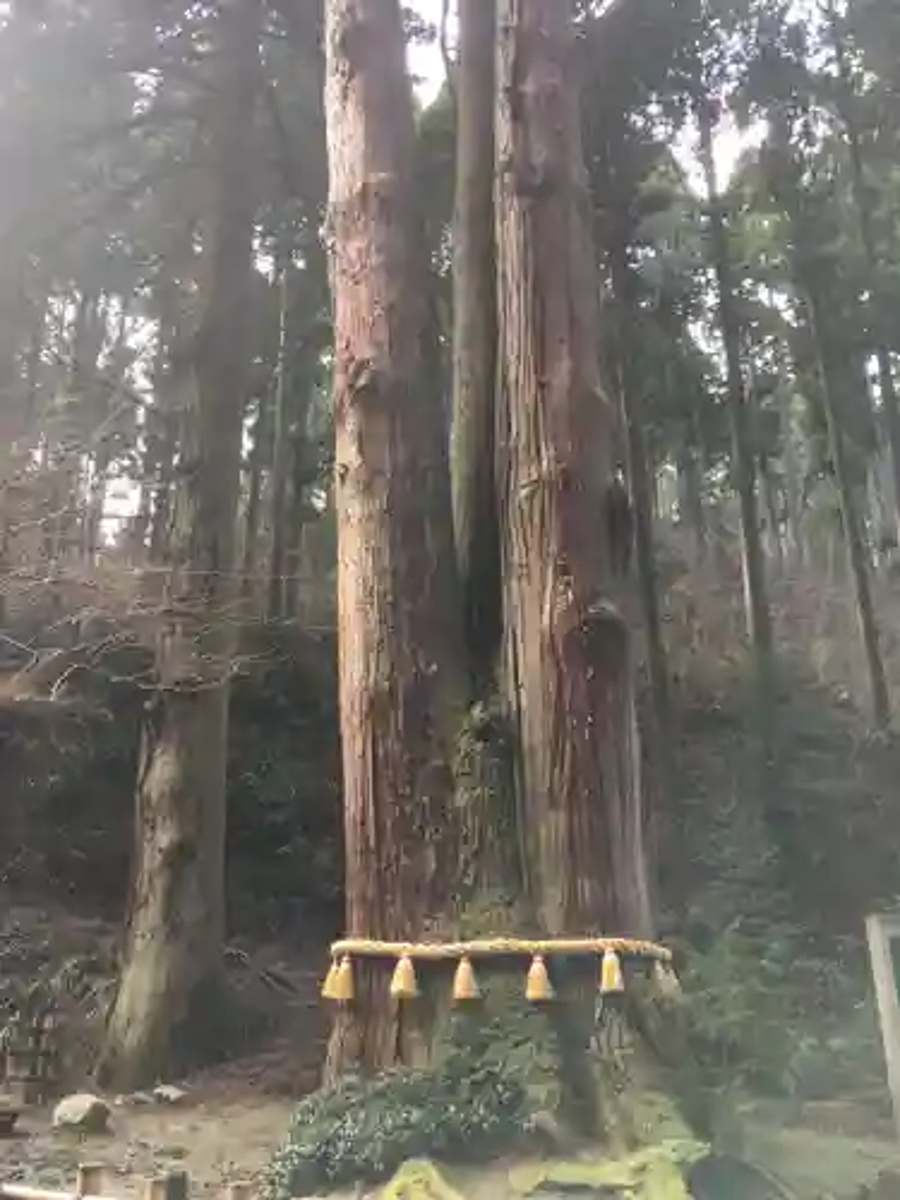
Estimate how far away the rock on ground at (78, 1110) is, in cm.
534.4
